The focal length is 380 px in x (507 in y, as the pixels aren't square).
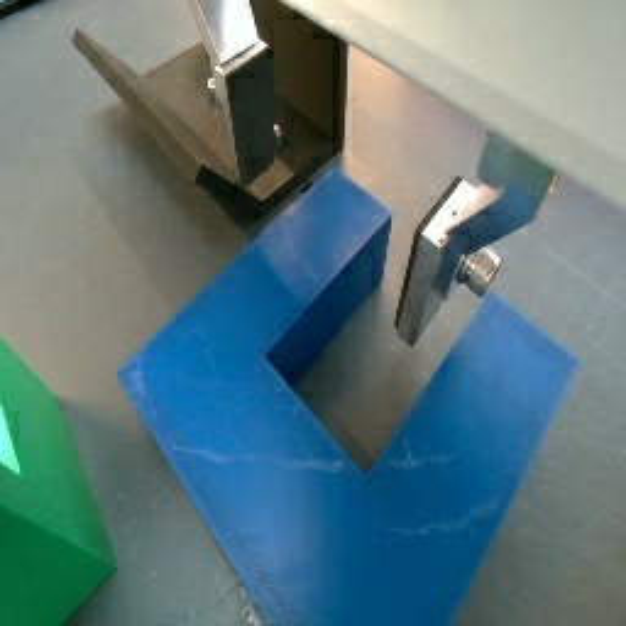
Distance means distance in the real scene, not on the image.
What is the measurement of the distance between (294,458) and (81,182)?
0.568ft

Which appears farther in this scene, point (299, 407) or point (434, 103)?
point (434, 103)

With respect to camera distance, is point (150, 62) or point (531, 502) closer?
point (531, 502)

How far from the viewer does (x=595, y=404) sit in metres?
0.14

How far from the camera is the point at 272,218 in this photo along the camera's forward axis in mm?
185

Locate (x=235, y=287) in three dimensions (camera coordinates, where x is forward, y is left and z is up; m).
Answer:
(0.128, 0.023, 0.006)

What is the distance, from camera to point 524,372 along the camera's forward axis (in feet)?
0.37

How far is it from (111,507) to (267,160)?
123 mm

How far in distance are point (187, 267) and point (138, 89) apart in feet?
0.24

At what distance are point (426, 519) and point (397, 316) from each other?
0.06 meters

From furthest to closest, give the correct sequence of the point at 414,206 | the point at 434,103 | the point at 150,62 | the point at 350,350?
the point at 150,62 → the point at 434,103 → the point at 414,206 → the point at 350,350

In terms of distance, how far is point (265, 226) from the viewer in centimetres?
18.3

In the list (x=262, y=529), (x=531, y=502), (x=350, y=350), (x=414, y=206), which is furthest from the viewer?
(x=414, y=206)

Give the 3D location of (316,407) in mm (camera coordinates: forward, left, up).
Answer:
(141, -4, -26)

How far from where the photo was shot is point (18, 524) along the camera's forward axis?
0.08 m

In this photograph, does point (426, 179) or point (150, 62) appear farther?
point (150, 62)

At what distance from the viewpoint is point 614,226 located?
0.580ft

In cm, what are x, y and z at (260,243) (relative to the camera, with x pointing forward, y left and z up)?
(13.6, 1.6, 1.9)

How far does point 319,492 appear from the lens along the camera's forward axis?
9.8 cm

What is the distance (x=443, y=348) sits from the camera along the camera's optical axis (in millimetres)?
151

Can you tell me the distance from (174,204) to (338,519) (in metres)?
0.15

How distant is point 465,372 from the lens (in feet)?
0.37
